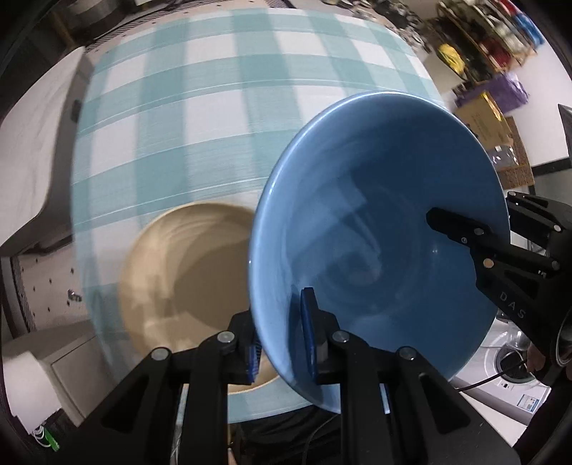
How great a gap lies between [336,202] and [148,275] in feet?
0.644

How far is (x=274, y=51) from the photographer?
25.2 cm

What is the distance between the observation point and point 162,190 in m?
0.222

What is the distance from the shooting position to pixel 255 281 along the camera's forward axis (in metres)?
0.073

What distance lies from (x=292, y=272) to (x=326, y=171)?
0.219 ft

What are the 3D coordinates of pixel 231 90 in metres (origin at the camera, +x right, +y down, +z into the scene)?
(-0.070, -0.197, 0.239)

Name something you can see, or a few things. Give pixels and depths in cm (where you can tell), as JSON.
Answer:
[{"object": "beige plate", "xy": [186, 272], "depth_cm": 21.3}, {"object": "large blue bowl", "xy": [379, 229], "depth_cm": 15.8}, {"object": "white counter", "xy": [32, 150]}]

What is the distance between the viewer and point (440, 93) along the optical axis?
2.595 ft

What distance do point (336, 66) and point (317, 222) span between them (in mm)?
302

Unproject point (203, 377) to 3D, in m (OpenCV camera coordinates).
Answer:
(-0.025, 0.043, 0.055)

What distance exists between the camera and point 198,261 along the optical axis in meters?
0.214

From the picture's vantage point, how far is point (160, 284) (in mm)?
205

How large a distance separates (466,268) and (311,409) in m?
0.278

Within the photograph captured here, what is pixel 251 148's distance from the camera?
241 millimetres

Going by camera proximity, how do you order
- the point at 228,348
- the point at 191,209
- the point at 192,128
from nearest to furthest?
1. the point at 228,348
2. the point at 191,209
3. the point at 192,128

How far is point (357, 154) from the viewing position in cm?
12.7

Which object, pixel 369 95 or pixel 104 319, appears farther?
pixel 104 319

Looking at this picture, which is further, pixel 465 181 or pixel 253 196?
pixel 253 196
